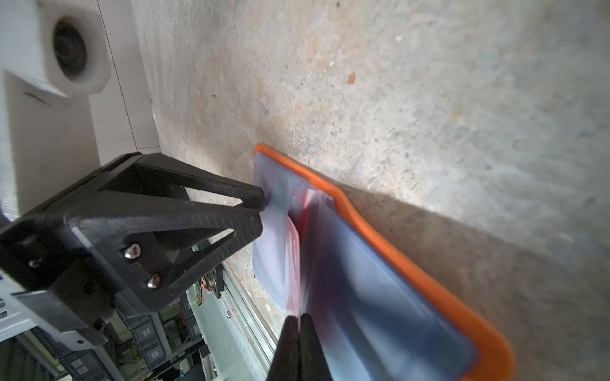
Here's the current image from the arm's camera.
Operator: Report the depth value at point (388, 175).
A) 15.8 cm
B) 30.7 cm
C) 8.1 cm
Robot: C)
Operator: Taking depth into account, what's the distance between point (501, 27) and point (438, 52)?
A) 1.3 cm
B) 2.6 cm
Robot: A)
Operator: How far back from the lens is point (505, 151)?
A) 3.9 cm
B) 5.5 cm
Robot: B)
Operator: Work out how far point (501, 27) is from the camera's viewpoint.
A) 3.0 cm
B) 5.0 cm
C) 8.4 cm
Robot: B)
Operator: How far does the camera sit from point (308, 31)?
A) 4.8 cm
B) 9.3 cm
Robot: B)
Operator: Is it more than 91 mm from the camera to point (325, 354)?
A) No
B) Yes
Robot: B)
